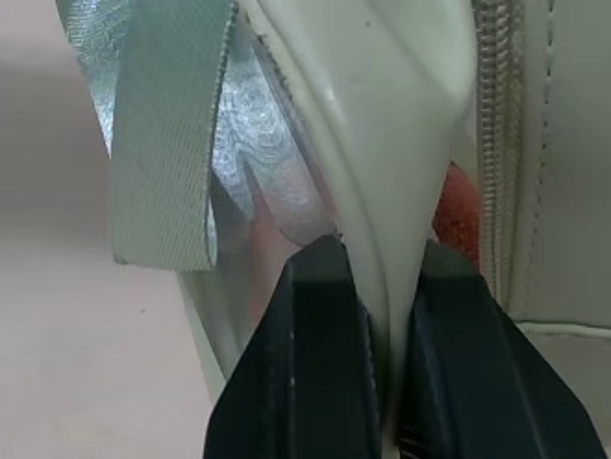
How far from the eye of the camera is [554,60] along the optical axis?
0.087 meters

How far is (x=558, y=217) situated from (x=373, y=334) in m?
0.040

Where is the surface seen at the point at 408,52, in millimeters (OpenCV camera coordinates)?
(11, -19, 77)

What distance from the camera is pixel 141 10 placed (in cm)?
11.4

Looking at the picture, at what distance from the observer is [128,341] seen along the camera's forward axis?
211 mm

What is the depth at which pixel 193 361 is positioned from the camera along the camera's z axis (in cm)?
20.8

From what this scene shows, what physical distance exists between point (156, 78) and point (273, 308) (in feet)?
0.195

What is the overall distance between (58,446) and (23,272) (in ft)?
0.193

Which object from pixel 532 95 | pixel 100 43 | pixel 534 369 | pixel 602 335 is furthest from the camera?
pixel 100 43

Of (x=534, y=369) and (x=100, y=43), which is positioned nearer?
(x=534, y=369)

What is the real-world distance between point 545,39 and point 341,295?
4.0cm

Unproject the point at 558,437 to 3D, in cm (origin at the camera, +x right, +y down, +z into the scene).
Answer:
(2.2, 1.8, 6.5)

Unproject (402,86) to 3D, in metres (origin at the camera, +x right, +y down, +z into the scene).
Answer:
(0.010, -0.015, 0.075)

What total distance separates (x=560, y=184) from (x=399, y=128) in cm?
3.4

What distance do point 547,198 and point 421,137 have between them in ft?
0.106

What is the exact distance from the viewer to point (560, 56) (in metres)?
0.087

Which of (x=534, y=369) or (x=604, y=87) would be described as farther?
(x=604, y=87)

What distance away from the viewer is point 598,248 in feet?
0.350

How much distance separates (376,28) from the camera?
0.250 ft

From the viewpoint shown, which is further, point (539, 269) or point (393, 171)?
point (539, 269)

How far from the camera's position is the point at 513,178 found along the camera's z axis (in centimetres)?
9.6

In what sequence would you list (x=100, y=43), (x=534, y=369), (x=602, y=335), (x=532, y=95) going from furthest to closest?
1. (x=100, y=43)
2. (x=602, y=335)
3. (x=532, y=95)
4. (x=534, y=369)

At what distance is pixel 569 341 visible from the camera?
12.0 centimetres
